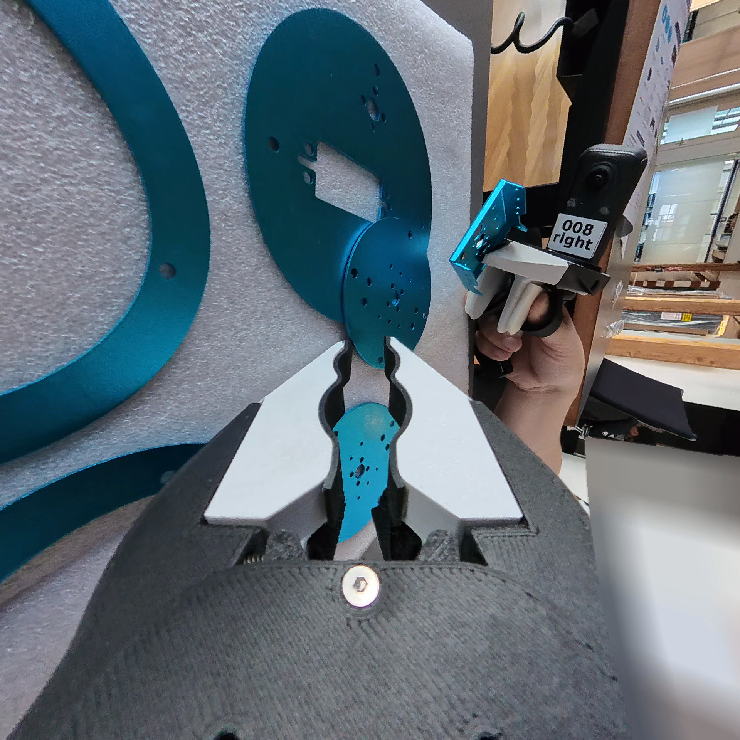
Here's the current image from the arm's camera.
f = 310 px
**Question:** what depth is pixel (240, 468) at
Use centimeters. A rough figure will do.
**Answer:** 7 centimeters from the camera.

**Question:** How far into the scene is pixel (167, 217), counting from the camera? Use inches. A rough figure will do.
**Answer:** Somewhere near 3 inches.

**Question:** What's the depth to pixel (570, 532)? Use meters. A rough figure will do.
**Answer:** 0.06 meters, roughly.

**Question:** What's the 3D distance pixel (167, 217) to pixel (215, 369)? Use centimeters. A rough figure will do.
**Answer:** Around 5 centimeters.

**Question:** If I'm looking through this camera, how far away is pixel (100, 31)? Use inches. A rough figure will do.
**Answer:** Roughly 3 inches from the viewpoint.

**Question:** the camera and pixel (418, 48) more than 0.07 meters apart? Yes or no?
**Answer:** Yes

